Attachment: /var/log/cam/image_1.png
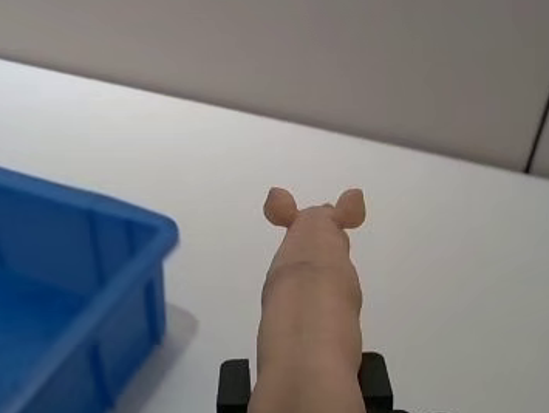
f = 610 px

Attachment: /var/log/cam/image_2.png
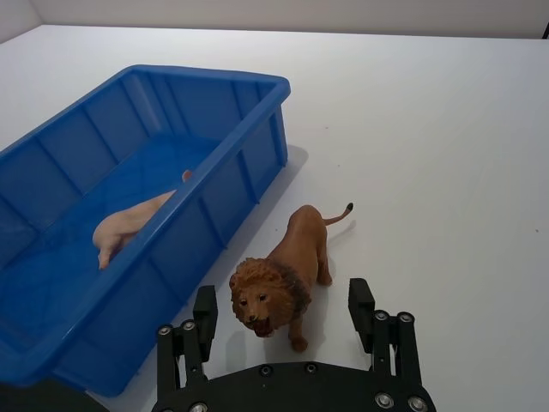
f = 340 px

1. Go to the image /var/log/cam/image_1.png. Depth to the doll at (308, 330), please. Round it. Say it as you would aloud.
sixteen centimetres
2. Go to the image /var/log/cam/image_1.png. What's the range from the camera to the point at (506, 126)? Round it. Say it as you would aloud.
fifty centimetres
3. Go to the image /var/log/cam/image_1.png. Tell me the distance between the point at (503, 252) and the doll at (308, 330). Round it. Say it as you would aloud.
thirty centimetres
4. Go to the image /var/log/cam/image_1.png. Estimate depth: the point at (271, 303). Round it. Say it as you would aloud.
seventeen centimetres
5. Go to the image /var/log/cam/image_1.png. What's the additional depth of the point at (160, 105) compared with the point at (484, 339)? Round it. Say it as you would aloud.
twenty-three centimetres
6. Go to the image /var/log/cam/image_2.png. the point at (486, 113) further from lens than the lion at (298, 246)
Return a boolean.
true
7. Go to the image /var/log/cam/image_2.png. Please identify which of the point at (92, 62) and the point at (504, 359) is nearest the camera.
the point at (504, 359)
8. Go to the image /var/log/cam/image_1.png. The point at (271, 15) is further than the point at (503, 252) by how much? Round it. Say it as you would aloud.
eleven centimetres
